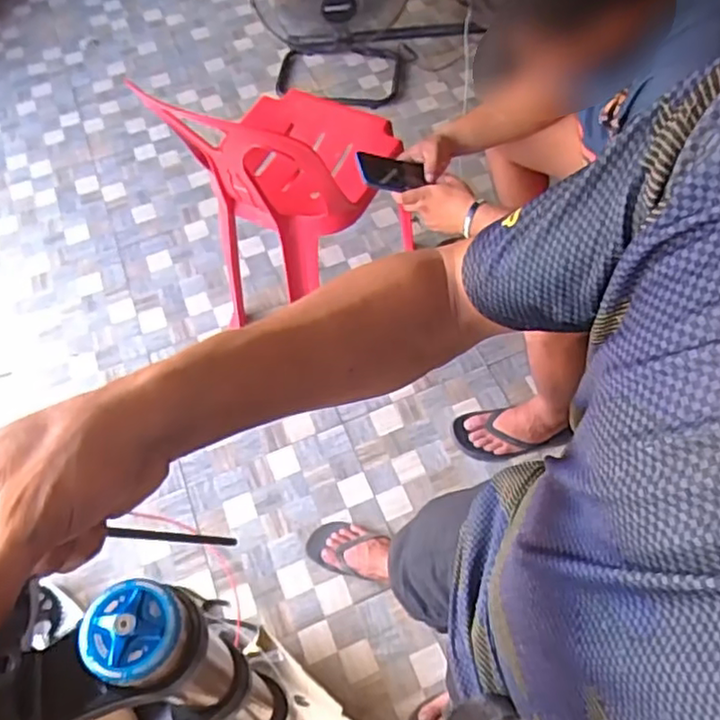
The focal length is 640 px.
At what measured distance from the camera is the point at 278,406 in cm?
38.0

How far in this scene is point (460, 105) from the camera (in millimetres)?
2153

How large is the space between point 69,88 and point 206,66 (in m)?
0.491

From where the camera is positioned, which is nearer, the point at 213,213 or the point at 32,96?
the point at 213,213

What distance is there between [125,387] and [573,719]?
0.301m

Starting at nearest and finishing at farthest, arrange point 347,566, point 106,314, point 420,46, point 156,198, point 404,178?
1. point 404,178
2. point 347,566
3. point 106,314
4. point 156,198
5. point 420,46

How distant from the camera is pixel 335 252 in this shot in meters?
1.838

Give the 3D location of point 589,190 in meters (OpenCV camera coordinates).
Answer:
(0.119, -0.088, 0.328)

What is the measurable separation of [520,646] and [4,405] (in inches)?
62.51

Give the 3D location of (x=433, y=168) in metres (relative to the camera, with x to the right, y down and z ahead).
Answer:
(0.140, -0.366, 1.210)

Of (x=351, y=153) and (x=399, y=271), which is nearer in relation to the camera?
(x=399, y=271)

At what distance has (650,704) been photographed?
277 millimetres

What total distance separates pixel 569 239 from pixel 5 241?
2.011 m

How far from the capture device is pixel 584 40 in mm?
821

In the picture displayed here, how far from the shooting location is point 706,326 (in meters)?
0.240

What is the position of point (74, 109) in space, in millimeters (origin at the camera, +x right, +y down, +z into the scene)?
(-989, -869, 2217)

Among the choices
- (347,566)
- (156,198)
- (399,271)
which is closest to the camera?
(399,271)

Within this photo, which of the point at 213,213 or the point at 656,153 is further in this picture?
the point at 213,213

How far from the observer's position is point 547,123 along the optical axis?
1.258 m

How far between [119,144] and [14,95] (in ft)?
1.697

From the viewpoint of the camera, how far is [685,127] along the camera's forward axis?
268 mm

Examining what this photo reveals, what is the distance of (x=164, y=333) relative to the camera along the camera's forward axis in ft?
5.789

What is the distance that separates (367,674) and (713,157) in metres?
1.291
